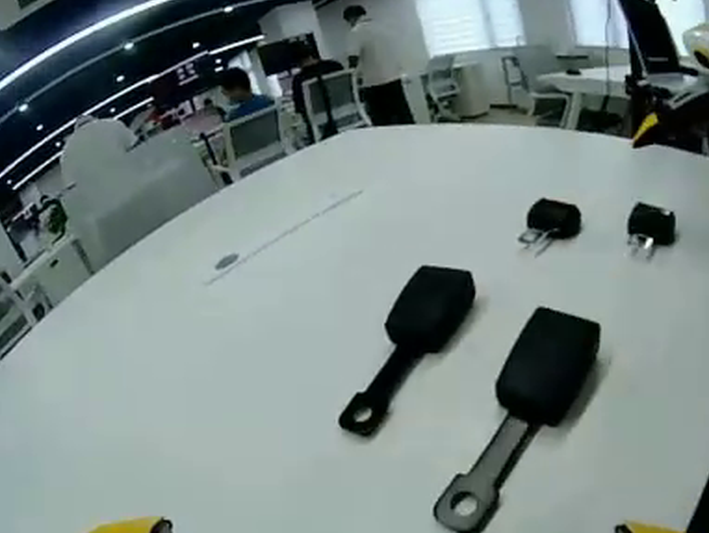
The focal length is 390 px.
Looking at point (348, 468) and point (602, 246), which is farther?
point (602, 246)

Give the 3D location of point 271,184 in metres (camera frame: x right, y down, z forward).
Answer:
(-0.167, -0.168, 0.779)

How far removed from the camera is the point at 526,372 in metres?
0.200

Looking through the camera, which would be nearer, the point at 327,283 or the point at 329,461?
the point at 329,461

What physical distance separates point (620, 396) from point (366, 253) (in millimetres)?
282

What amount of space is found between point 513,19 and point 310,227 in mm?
4297

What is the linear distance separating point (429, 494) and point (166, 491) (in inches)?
7.61

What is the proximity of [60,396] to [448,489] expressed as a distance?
508 mm

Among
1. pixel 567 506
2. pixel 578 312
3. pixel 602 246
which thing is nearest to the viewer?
pixel 567 506

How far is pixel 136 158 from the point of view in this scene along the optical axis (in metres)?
1.048

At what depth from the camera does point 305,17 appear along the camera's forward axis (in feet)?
15.165

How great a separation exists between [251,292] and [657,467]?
39.9cm

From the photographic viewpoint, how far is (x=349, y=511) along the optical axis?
0.184m

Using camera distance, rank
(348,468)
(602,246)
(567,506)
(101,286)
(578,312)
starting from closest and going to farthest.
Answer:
1. (567,506)
2. (348,468)
3. (578,312)
4. (602,246)
5. (101,286)

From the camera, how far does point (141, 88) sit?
463.3cm

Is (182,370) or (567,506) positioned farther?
(182,370)

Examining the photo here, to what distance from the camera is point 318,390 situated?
0.269 meters

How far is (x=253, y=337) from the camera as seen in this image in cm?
35.2

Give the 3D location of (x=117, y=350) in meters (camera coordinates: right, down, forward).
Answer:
(-0.309, 0.093, 0.437)

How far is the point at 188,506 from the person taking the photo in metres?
0.216

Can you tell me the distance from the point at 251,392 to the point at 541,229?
29.7 cm

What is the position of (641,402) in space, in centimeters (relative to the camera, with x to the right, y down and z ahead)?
(16.6, 7.2, 17.4)

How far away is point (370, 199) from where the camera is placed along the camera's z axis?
537mm
